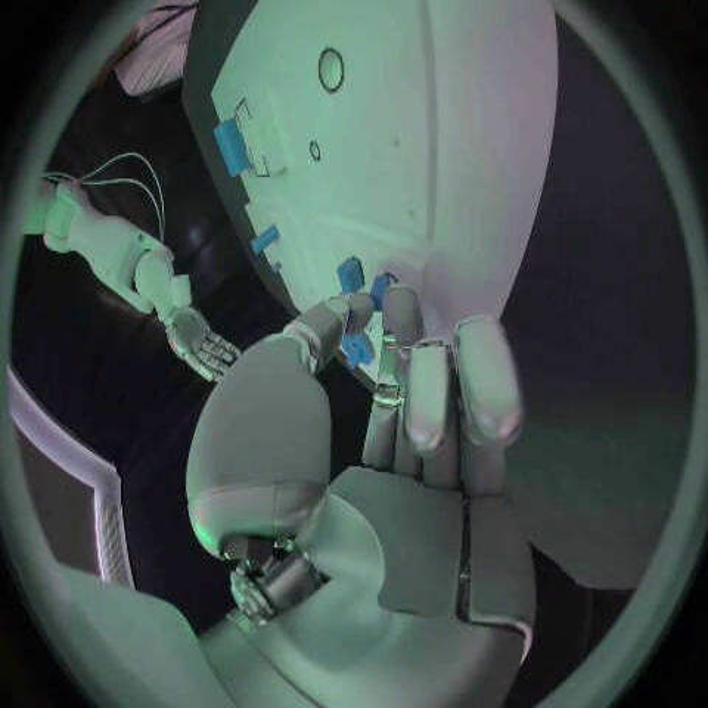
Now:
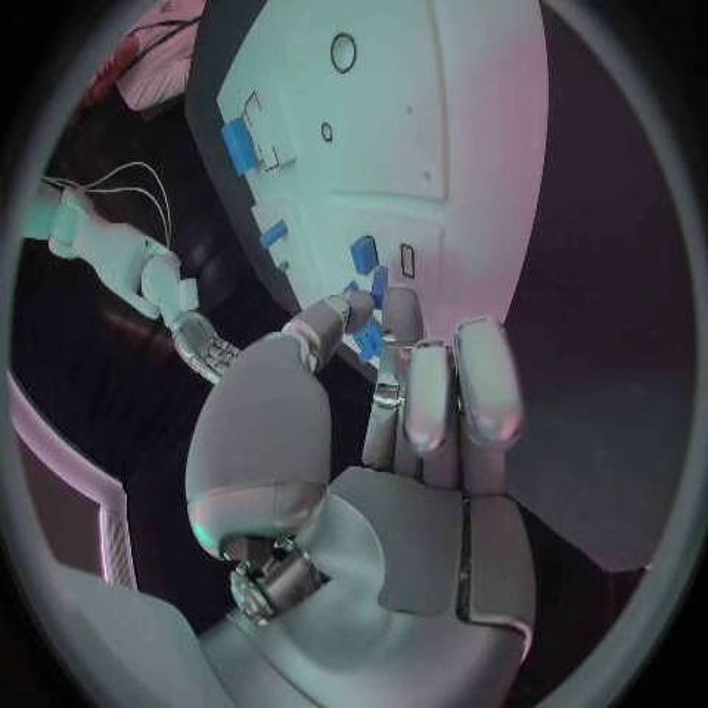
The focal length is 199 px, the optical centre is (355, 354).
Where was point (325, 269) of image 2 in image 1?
[315, 276]
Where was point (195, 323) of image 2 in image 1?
[188, 319]
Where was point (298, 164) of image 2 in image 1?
[289, 173]
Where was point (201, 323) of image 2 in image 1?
[194, 318]
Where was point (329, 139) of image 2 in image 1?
[317, 158]
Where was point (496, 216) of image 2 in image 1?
[479, 258]
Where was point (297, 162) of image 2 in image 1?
[288, 172]
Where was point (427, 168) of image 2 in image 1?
[411, 207]
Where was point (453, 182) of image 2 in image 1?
[438, 219]
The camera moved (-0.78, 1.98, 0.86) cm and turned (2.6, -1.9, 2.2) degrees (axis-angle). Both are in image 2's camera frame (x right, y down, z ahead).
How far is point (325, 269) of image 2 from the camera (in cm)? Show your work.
In image 1: (315, 276)
Lens distortion: too large to triangulate
Estimated depth ≈ 24.3 cm
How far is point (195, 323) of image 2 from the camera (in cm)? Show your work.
In image 1: (188, 319)
Lens distortion: too large to triangulate
Estimated depth ≈ 31.2 cm
